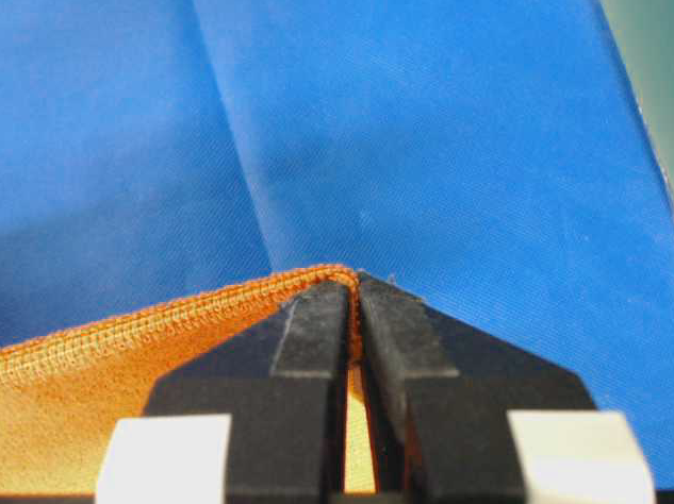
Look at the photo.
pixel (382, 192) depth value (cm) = 27.0
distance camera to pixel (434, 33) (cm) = 29.3
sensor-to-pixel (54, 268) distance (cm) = 24.2
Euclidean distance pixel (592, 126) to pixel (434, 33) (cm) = 7.7
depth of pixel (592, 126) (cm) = 29.4
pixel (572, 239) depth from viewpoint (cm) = 27.8
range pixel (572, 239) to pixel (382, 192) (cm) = 7.9
